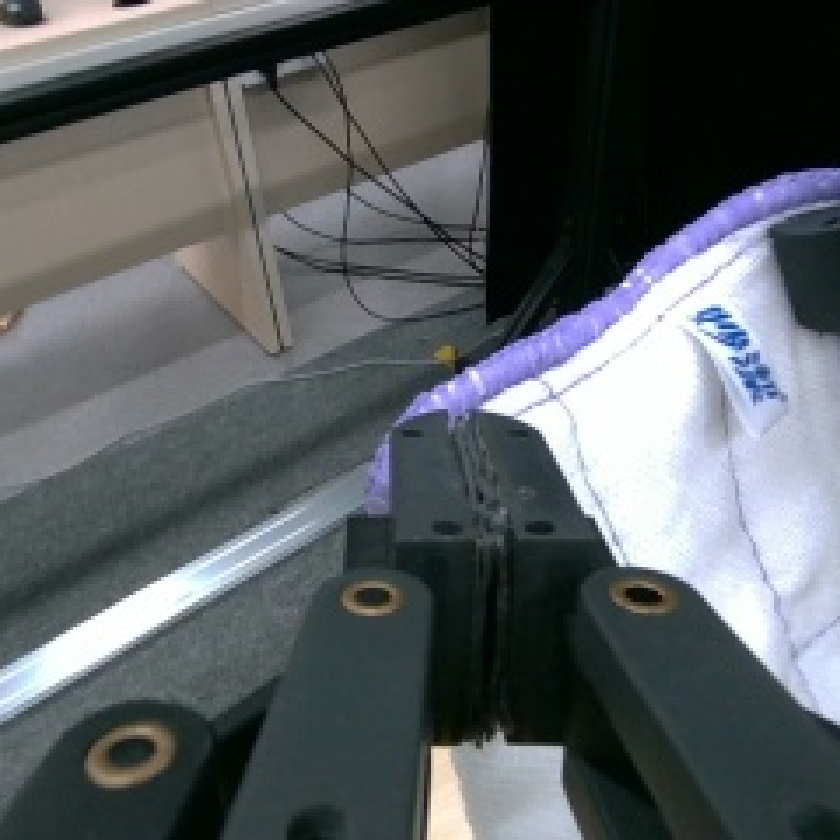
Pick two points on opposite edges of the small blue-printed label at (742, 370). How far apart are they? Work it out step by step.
Real size: about 2.3 cm
Endpoints: (706, 308), (773, 423)
Apparent size = sqrt((773 - 706)^2 + (423 - 308)^2) = 133 px
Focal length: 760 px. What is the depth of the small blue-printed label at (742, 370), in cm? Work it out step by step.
Depth = focal length * real size / apparent size = 760 * 2.3 / 133 = 13.1 cm
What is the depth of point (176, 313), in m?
1.934
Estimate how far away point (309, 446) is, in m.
1.520
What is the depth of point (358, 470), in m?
1.449
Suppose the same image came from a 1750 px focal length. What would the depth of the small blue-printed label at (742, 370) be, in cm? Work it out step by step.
Depth = focal length * real size / apparent size = 1750 * 2.3 / 133 = 30.3 cm
